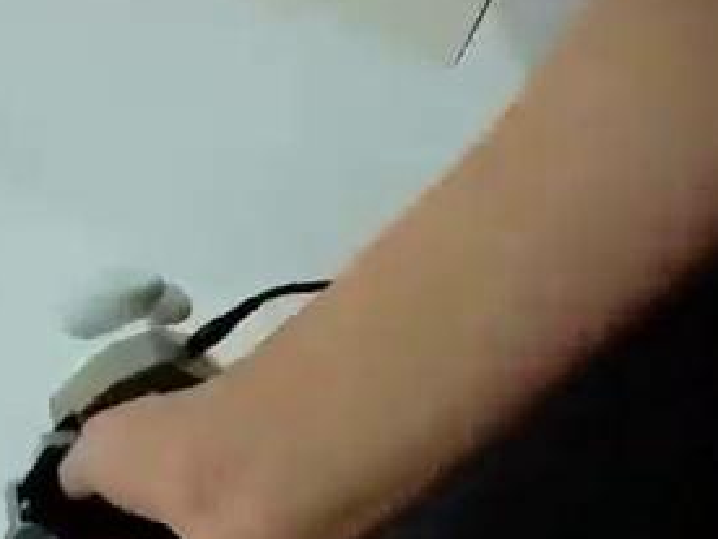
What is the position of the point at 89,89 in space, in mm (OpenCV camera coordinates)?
(-398, -308, 772)

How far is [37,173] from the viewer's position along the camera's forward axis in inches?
35.70

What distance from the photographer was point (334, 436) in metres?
0.118

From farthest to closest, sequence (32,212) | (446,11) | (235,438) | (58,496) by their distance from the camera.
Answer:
(32,212)
(446,11)
(58,496)
(235,438)

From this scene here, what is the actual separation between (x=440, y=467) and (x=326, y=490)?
0.027 meters

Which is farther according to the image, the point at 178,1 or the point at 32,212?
the point at 32,212

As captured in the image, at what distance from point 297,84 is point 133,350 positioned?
56.8cm

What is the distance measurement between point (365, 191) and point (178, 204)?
317 millimetres

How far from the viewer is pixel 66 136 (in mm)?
838

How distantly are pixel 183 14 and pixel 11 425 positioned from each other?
614 millimetres

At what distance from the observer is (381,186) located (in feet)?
2.439

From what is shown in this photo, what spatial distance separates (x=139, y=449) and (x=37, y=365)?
2.288 feet

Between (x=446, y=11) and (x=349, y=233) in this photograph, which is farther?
(x=349, y=233)

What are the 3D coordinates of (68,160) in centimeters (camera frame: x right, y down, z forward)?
(-49.0, -21.8, 86.8)

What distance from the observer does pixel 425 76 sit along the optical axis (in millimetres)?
642

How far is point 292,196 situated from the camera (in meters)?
0.795

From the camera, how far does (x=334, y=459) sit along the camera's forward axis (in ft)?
0.385

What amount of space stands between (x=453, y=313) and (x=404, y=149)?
61.4 centimetres

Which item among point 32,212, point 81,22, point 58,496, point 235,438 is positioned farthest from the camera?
point 32,212

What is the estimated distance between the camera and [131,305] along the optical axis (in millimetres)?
214

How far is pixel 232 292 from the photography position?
93.7cm

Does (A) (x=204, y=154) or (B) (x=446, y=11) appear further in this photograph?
(A) (x=204, y=154)

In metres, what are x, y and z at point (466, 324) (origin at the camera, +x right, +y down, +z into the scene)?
(0.022, 0.010, 0.112)
